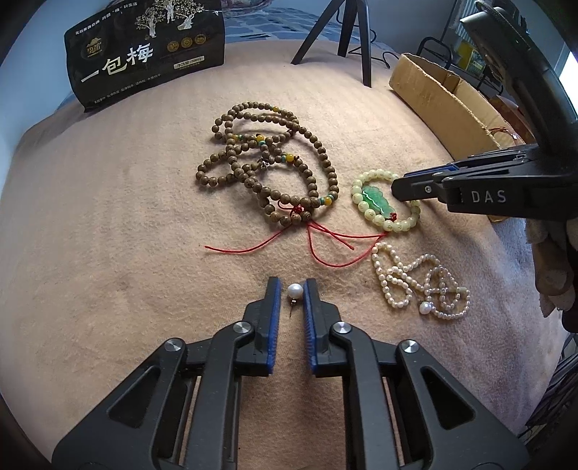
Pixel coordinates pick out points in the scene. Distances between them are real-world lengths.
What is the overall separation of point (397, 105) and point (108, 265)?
357mm

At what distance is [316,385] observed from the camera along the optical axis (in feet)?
0.32

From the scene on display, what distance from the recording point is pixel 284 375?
0.323 feet

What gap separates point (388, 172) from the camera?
17.1 cm

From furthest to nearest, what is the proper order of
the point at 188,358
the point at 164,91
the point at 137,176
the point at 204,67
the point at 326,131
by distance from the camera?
the point at 204,67, the point at 164,91, the point at 326,131, the point at 137,176, the point at 188,358

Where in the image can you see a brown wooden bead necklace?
(267,158)

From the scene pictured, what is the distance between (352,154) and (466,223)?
0.13 m

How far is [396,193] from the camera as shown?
0.16 meters

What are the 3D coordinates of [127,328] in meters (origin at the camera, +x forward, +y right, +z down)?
(0.097, -0.098, 0.061)

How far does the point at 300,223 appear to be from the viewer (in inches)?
5.58

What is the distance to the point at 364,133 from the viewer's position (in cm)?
19.6

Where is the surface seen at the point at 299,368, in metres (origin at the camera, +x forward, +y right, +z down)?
(0.101, 0.005, 0.075)

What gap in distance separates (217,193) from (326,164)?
3.30 inches

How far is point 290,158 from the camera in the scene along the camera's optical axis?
159mm

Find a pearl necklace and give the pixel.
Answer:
[419,282]

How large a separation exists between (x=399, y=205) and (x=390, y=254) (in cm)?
4.5

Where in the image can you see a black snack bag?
[144,54]

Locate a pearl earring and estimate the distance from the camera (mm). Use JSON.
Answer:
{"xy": [294, 291], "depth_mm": 116}

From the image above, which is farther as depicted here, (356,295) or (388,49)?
(388,49)

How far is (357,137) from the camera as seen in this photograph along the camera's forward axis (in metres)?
0.19

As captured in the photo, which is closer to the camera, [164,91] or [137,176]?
[137,176]
